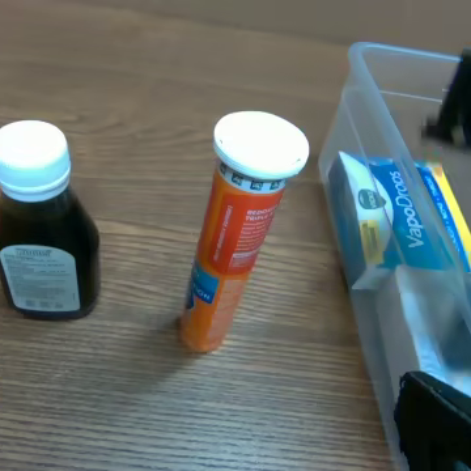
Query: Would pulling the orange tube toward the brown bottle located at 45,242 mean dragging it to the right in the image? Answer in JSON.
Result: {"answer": "no"}
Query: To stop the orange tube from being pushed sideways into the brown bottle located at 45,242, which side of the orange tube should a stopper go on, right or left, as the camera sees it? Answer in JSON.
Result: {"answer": "left"}
